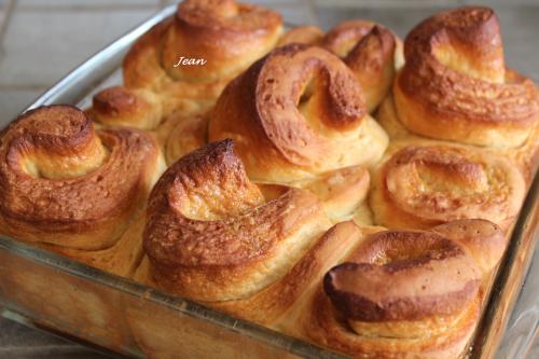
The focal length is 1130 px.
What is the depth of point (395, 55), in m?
0.64
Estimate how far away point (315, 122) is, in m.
0.58
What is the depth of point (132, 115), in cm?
61.9
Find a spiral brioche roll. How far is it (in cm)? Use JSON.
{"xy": [223, 229], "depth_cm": 50.0}
